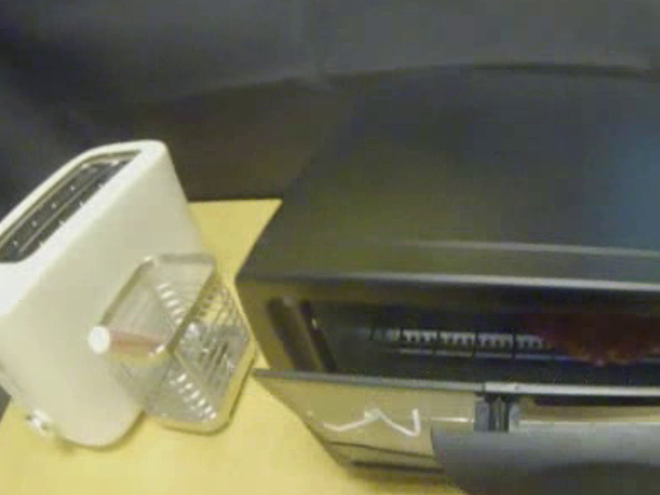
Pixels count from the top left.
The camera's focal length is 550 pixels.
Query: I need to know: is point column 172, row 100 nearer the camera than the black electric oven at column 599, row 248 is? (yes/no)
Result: no
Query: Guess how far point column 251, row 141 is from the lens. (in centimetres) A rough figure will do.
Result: Roughly 63 centimetres.
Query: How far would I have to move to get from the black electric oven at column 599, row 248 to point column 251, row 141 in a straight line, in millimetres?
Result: About 512 millimetres, straight-line.
